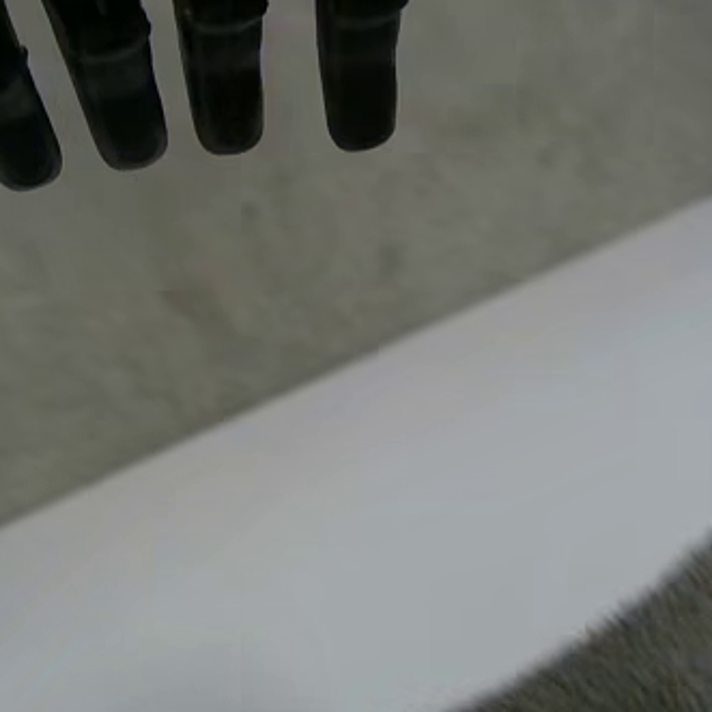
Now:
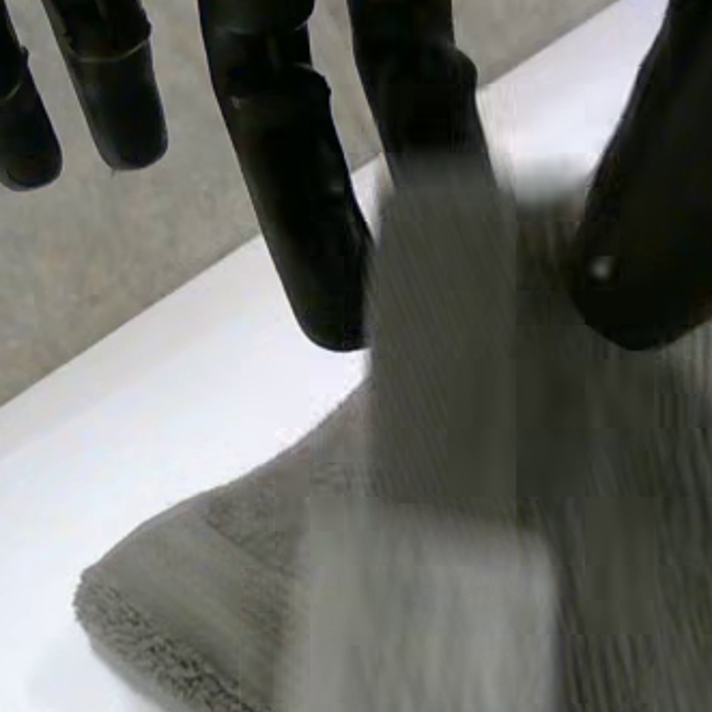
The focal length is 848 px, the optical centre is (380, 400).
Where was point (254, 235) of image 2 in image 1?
[30, 511]
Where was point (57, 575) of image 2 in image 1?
out of view
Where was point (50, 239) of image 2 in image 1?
out of view
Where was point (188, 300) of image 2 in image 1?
out of view
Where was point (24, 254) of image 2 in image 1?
out of view
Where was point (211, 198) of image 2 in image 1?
out of view
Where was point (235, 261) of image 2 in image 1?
out of view
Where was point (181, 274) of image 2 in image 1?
out of view
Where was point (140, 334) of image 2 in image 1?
out of view
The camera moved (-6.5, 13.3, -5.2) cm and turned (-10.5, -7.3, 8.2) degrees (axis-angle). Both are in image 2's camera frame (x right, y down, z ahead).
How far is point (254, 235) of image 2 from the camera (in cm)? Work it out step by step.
In image 1: (30, 511)
Lens distortion: small
With the camera's turn undone = (30, 511) rotated by (10.5, 7.3, -8.2) degrees = (161, 393)
Disparity in y = 393 - 235 = 158 px
Pixels from centre = 393 - 400 = -7 px
Depth = (focal length × move down - pixels from centre × move ahead) / disparity = (848 × 13.3 - (-7) × (-5.2)) / 158 = (11278.4 - 36.4) / 158 = 11242 / 158 = 71.2 cm
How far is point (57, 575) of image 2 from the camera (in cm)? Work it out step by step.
In image 1: out of view, so can't triangulate
Estimated depth ≈ 37.5 cm
